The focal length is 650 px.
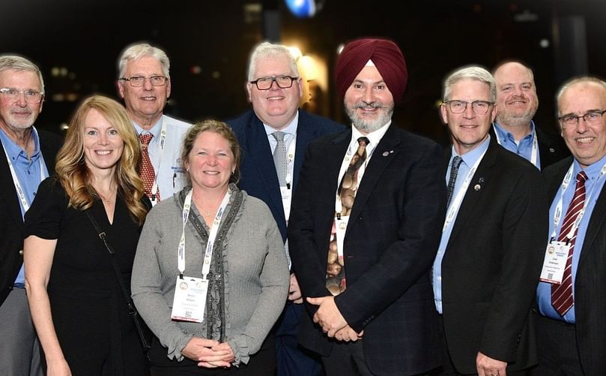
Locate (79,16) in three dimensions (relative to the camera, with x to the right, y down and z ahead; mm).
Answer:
(-3603, -2769, 10508)

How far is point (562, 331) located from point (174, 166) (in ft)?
7.59

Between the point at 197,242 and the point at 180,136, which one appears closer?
the point at 197,242

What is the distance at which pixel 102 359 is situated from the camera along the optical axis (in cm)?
311

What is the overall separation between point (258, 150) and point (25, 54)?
8796mm

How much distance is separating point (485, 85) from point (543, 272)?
0.98 m

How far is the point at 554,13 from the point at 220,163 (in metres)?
9.15

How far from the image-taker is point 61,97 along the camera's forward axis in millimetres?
12461

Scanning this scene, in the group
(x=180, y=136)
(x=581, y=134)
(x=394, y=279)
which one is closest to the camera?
(x=394, y=279)

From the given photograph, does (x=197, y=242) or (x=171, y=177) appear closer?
(x=197, y=242)

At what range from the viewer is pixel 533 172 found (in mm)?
3090

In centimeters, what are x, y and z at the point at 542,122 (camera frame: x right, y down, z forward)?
(491, -133, 1332)

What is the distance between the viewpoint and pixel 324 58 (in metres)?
13.7

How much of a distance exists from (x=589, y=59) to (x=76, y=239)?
11.4 metres

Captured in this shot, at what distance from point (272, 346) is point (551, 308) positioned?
1406 mm

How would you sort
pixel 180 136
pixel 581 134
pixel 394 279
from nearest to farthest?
pixel 394 279
pixel 581 134
pixel 180 136

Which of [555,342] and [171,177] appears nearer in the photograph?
[555,342]

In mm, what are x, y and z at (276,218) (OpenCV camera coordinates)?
(-150, 167, 3631)

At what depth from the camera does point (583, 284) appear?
3068mm

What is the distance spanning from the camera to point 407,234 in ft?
9.39

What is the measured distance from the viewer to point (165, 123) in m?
4.12

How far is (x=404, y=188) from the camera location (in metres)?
2.94

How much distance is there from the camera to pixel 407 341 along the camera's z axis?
2.87 m
